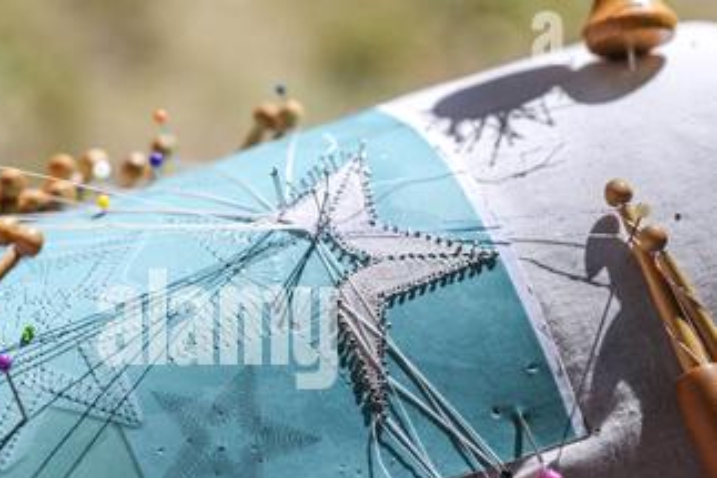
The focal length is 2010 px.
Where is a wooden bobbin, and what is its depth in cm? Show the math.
Position in the image: (658, 281)
Edge pixels: (611, 181), (695, 365)
Span in pixels = √((695 - 611)² + (365 - 181)²) = 202 px
Real span ≈ 5.0 cm
Depth = focal length × real span / span in pixels = 2010 × 5.0 / 202 = 49.8 cm
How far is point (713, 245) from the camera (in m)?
0.509
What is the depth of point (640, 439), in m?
0.500
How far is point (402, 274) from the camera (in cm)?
51.4
